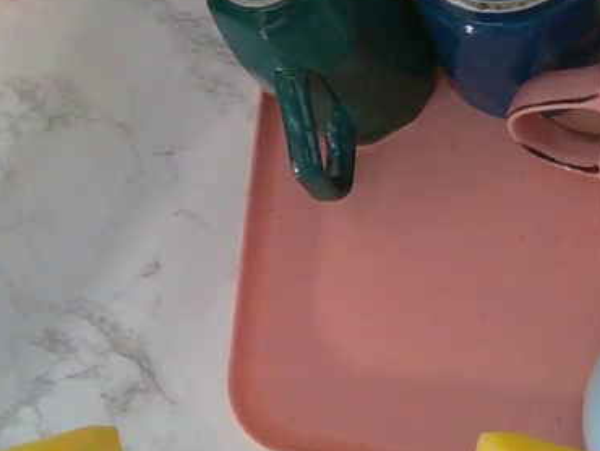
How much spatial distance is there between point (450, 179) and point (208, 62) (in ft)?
0.557

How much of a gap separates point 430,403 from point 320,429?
56mm

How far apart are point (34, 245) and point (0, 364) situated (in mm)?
78

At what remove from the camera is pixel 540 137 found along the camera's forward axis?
0.277m

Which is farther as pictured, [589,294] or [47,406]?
[47,406]

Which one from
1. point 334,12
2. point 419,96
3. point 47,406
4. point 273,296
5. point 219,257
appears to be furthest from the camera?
point 47,406

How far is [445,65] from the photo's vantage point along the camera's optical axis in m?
0.289

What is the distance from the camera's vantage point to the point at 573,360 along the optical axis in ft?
0.891

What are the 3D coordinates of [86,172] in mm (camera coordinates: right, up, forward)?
(-138, 34, 411)

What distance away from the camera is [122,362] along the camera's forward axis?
36.9cm

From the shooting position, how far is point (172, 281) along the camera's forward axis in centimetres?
36.7

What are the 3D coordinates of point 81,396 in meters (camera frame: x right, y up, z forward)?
(-0.129, -0.101, 0.376)

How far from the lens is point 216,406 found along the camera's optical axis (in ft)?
1.111

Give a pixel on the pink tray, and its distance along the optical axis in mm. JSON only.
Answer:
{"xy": [425, 339], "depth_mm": 299}

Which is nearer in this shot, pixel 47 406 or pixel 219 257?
pixel 219 257

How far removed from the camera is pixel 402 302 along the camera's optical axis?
307 millimetres

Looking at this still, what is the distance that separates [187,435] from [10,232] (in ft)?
0.634

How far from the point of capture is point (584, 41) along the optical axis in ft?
0.787
